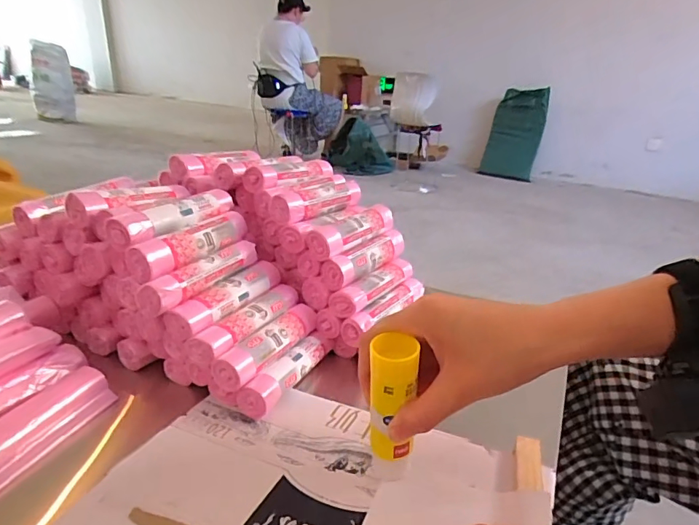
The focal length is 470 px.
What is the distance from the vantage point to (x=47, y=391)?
370 millimetres

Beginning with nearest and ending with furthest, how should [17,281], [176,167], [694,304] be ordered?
[694,304]
[17,281]
[176,167]

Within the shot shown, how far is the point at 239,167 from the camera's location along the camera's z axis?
20.12 inches

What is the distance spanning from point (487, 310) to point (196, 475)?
21.9 centimetres

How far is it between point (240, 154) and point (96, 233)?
0.739ft

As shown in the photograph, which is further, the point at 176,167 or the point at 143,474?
the point at 176,167

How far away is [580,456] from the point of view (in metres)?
0.49

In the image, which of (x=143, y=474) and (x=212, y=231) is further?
(x=212, y=231)

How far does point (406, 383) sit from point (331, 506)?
0.320ft

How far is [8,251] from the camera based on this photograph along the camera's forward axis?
1.487ft

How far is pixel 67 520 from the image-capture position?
0.27 meters

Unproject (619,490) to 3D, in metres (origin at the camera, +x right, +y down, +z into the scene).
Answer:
(0.271, 0.228, 0.440)

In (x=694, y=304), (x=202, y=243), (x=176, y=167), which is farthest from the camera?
(x=176, y=167)

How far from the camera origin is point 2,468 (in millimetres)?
307

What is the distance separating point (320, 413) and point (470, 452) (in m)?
0.12

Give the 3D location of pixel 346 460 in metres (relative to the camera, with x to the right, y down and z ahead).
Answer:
(-0.002, 0.143, 0.327)

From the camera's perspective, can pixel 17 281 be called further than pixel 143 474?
Yes

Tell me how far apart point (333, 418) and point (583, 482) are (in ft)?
0.97

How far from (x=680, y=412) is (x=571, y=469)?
0.899 ft

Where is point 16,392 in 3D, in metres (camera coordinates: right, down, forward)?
(-0.252, 0.100, 0.360)

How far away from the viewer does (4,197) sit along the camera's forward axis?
931 millimetres

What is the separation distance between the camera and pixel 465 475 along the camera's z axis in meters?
0.32

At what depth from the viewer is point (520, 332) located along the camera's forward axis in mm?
262
